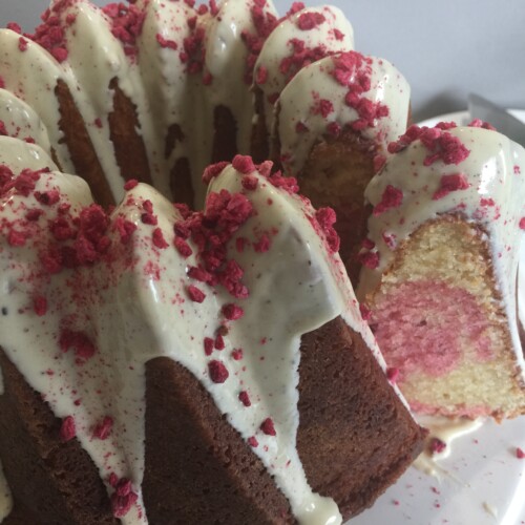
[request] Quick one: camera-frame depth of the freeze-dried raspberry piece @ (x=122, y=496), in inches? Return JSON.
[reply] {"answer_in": 11.9}
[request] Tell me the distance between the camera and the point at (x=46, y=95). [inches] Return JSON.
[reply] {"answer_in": 14.5}
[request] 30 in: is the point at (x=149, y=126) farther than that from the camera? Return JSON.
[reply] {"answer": false}
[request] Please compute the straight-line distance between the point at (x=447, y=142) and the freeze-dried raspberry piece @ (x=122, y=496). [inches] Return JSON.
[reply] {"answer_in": 5.6}
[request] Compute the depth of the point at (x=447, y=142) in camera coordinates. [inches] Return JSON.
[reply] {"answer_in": 12.4}
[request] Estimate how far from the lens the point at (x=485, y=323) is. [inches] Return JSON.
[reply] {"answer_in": 13.6}
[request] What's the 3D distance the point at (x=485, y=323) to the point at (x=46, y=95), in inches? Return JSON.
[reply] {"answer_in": 6.7}
